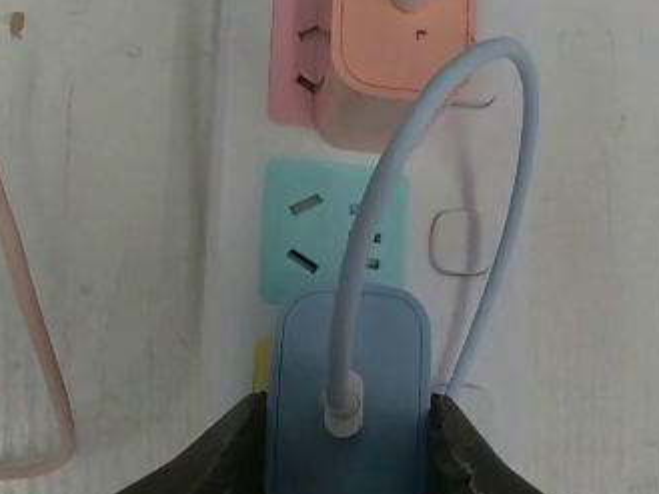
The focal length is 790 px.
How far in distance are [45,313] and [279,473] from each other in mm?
95

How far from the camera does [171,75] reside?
0.701 ft

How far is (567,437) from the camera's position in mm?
212

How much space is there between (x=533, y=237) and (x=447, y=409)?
0.099 meters

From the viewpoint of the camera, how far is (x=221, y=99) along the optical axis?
0.644 ft

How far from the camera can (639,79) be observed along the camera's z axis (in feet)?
0.754

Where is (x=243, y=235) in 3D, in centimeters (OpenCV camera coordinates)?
(-2.0, -0.2, 18.7)

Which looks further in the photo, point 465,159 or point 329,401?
point 465,159

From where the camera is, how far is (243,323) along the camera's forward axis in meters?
0.183

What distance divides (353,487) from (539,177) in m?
0.122

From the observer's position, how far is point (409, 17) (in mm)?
152

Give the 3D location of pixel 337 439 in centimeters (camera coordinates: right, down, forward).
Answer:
(0.1, 3.3, 13.3)

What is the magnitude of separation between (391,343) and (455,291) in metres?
0.082

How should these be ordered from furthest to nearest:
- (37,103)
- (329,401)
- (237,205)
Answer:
(37,103)
(237,205)
(329,401)

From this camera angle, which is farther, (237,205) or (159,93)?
(159,93)

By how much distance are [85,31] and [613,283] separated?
15.9 centimetres

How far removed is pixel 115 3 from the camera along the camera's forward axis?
21.5 cm

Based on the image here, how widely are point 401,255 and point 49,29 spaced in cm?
10.7

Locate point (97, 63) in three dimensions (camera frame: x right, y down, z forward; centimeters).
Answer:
(-5.9, -4.7, 21.2)

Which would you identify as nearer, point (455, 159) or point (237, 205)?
point (237, 205)

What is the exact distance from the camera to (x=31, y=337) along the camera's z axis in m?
0.200

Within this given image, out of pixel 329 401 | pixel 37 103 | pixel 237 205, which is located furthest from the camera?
pixel 37 103

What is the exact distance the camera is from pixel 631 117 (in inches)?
8.97
